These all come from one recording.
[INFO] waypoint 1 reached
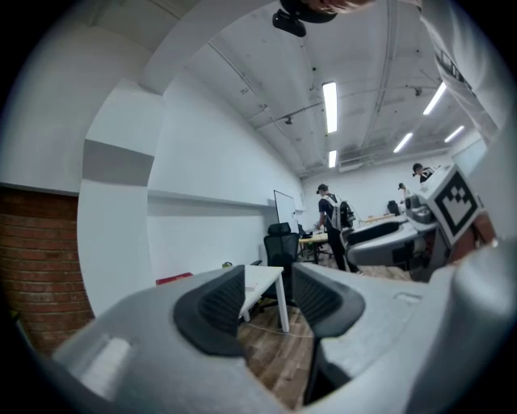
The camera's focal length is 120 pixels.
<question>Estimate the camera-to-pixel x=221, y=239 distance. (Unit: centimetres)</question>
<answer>The depth of pixel x=221, y=239 is 120.7cm.</answer>
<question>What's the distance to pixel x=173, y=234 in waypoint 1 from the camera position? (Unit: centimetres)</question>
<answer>Pixel x=173, y=234 in waypoint 1 sits 81.7cm from the camera.</answer>
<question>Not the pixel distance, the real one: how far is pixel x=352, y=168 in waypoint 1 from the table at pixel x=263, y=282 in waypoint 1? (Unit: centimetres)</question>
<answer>The actual distance between pixel x=352, y=168 in waypoint 1 and the table at pixel x=263, y=282 in waypoint 1 is close to 456.4cm.</answer>
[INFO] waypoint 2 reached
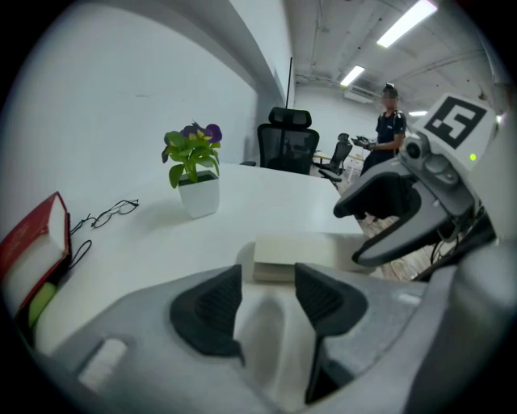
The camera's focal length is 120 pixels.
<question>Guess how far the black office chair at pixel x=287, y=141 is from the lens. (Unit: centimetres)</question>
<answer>The camera is separated from the black office chair at pixel x=287, y=141 by 88.9cm.</answer>
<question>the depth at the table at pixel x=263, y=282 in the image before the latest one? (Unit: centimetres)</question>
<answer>The estimated depth of the table at pixel x=263, y=282 in the image before the latest one from the camera is 80.0cm.</answer>
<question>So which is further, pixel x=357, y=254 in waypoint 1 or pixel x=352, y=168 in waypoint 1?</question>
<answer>Between pixel x=357, y=254 in waypoint 1 and pixel x=352, y=168 in waypoint 1, the more distant from the lens is pixel x=352, y=168 in waypoint 1.</answer>
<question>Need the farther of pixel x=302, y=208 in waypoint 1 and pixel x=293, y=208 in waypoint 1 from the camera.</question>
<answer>From the camera's viewpoint, the farther of pixel x=302, y=208 in waypoint 1 and pixel x=293, y=208 in waypoint 1 is pixel x=302, y=208 in waypoint 1.</answer>
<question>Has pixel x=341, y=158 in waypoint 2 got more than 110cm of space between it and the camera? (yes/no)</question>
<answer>yes</answer>
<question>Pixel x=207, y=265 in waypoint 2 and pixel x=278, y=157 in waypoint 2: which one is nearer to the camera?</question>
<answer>Measured from the camera, the closer of pixel x=207, y=265 in waypoint 2 and pixel x=278, y=157 in waypoint 2 is pixel x=207, y=265 in waypoint 2.</answer>
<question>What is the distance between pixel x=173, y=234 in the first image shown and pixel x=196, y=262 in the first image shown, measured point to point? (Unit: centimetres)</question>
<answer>Pixel x=196, y=262 in the first image shown lies at a distance from pixel x=173, y=234 in the first image shown of about 31.2cm.</answer>
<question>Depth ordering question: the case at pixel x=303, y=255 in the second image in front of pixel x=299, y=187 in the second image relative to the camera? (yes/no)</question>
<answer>yes</answer>
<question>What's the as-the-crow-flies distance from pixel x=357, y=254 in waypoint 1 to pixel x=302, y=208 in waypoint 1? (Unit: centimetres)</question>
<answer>The straight-line distance between pixel x=357, y=254 in waypoint 1 and pixel x=302, y=208 in waypoint 1 is 390.9cm.</answer>
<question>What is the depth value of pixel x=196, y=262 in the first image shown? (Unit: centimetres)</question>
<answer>The distance from the camera to pixel x=196, y=262 in the first image shown is 92.4cm.</answer>
